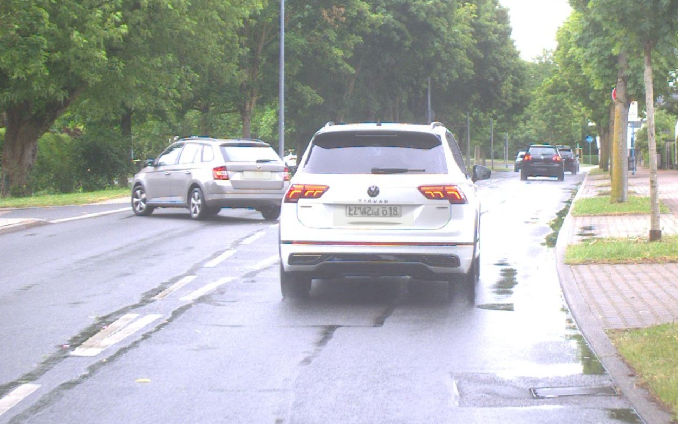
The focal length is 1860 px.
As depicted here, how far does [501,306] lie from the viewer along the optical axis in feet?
52.6

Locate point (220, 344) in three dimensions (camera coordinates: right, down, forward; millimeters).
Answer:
(-846, 936, 13220)

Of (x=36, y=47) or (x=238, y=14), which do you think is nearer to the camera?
(x=36, y=47)

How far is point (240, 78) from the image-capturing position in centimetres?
6507

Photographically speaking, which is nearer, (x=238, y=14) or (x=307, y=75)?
(x=238, y=14)

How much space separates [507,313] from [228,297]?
8.33 ft

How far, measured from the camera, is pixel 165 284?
18.5m

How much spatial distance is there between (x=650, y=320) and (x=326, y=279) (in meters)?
3.13

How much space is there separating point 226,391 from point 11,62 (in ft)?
135

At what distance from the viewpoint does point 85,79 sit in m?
54.4

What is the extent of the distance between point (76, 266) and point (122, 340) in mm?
7346

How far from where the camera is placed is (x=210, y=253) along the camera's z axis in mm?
23108

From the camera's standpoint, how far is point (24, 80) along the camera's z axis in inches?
2149

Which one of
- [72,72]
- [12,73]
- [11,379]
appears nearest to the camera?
[11,379]

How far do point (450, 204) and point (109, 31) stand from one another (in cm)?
3418

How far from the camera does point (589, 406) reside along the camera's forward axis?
10.5m

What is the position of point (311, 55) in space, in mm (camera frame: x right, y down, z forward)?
(-1026, -5726, 68348)

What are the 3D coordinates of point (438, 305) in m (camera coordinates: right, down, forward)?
(0.87, 0.81, 16.22)

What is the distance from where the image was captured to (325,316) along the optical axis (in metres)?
15.9

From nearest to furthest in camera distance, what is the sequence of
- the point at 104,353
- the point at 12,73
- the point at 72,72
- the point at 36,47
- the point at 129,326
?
1. the point at 104,353
2. the point at 129,326
3. the point at 36,47
4. the point at 72,72
5. the point at 12,73

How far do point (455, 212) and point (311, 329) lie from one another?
1603 millimetres

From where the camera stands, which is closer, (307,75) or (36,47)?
(36,47)

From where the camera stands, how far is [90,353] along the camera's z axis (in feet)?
41.7
